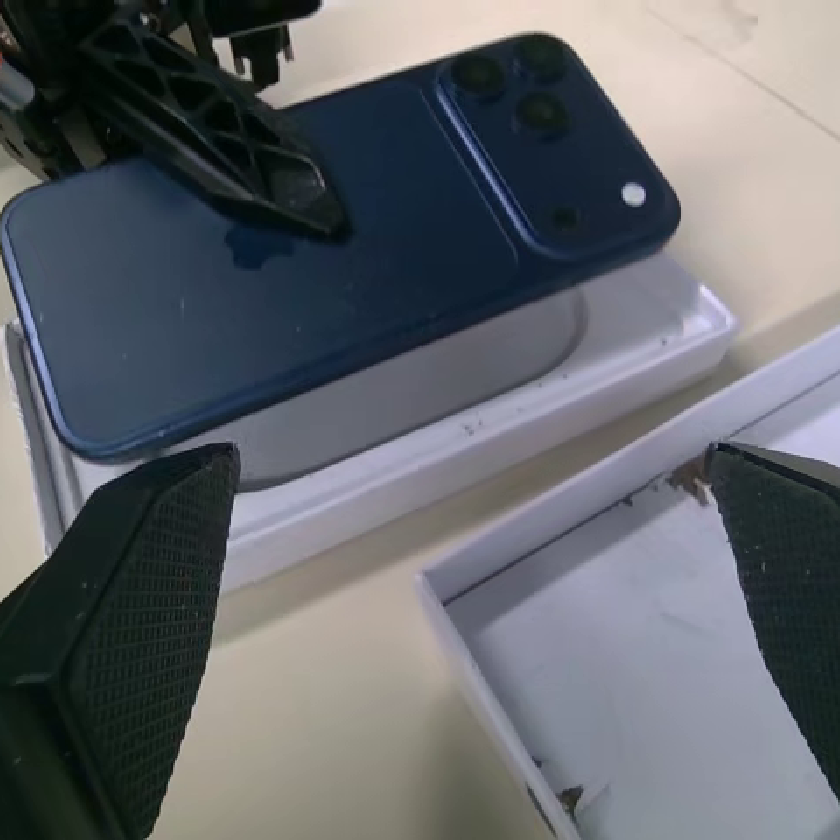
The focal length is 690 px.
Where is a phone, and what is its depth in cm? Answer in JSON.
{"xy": [494, 182], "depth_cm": 18.5}
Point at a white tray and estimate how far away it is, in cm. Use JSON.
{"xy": [590, 620], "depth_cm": 17.1}
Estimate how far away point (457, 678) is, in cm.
16.2
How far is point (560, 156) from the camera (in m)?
0.19
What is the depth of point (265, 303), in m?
0.16
